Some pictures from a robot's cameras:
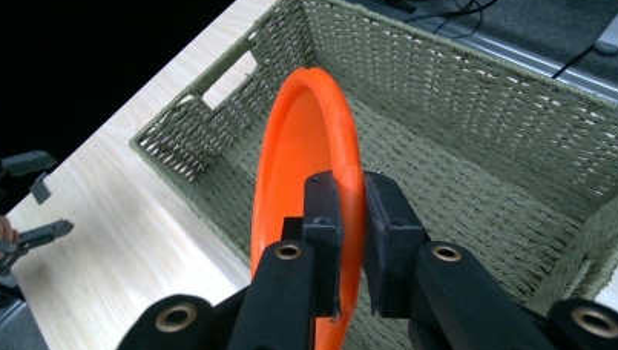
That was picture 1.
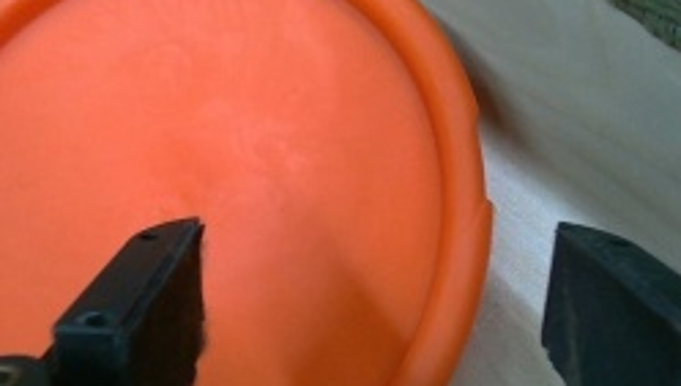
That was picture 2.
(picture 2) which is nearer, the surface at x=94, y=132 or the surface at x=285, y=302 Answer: The nearer one is the surface at x=285, y=302.
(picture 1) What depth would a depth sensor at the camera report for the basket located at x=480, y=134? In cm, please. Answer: Around 35.6 centimeters.
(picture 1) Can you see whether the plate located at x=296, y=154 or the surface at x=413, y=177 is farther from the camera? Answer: The surface at x=413, y=177, I'd say.
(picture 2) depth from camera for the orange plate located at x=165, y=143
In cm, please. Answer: Its depth is about 14.3 centimeters.
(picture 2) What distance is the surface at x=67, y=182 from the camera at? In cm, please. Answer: Approximately 14.5 centimeters.
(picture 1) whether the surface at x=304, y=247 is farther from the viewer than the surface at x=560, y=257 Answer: No
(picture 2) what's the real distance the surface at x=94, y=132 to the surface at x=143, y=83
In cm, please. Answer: I get 1.8 centimeters.
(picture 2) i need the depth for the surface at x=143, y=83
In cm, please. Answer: About 14.8 centimeters.
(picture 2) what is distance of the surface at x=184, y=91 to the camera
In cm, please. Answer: The surface at x=184, y=91 sits about 14.5 centimeters away.
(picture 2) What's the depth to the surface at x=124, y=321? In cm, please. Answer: Maybe 6.6 centimeters.
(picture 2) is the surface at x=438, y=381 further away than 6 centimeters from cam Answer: Yes
